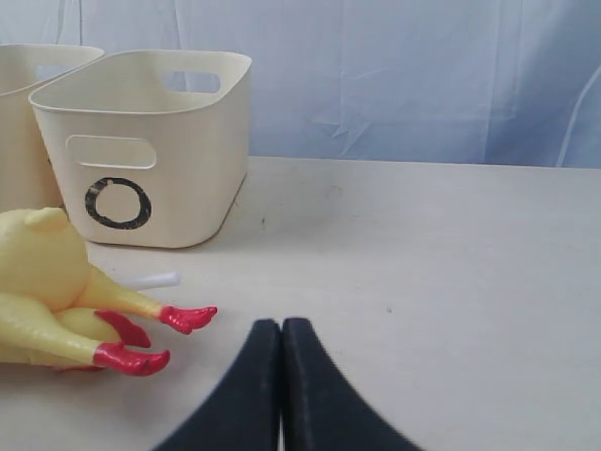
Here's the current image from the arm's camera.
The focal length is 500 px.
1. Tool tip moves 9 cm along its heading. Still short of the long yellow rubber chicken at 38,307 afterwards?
Yes.
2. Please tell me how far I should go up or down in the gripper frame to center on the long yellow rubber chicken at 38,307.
8.8 cm down.
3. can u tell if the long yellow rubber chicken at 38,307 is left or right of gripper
Left.
